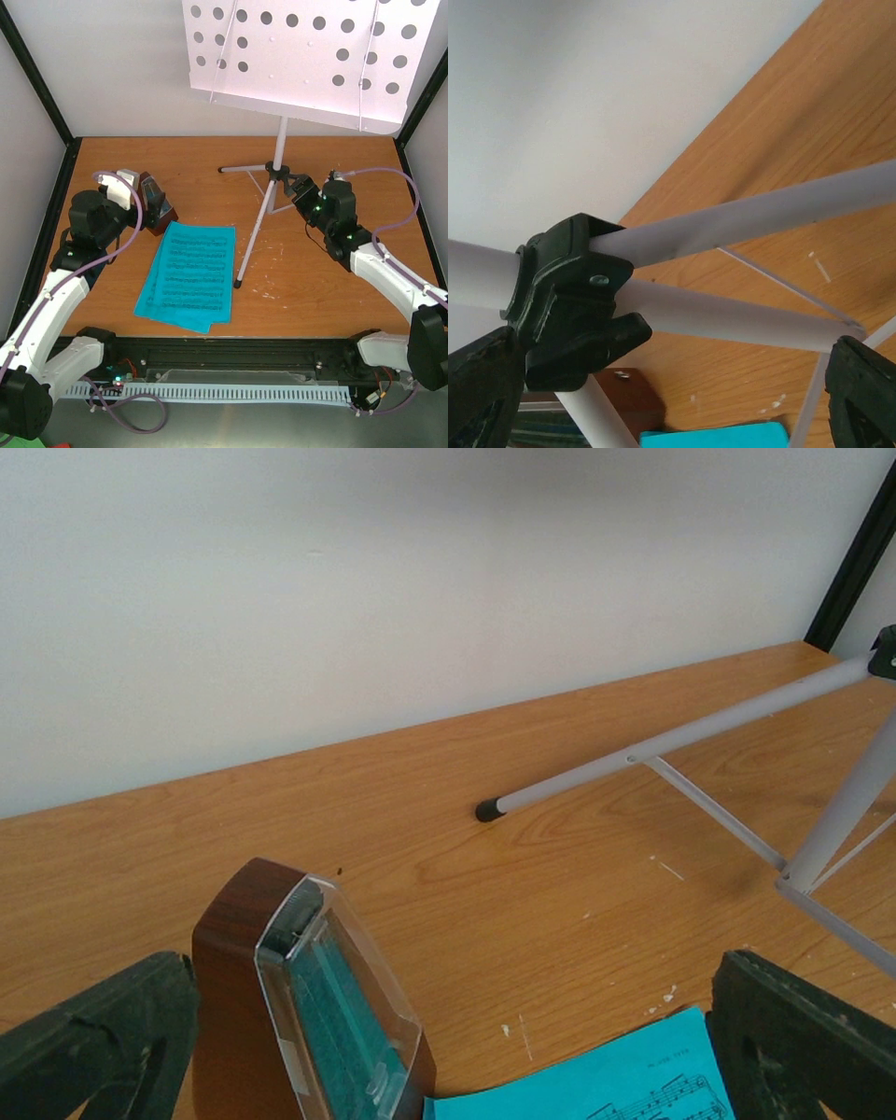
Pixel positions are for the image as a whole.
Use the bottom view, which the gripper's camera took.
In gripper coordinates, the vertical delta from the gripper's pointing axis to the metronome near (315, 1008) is 7.7 cm down.
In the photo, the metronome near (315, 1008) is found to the left of the gripper.
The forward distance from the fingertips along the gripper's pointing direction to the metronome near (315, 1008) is 6.7 cm.
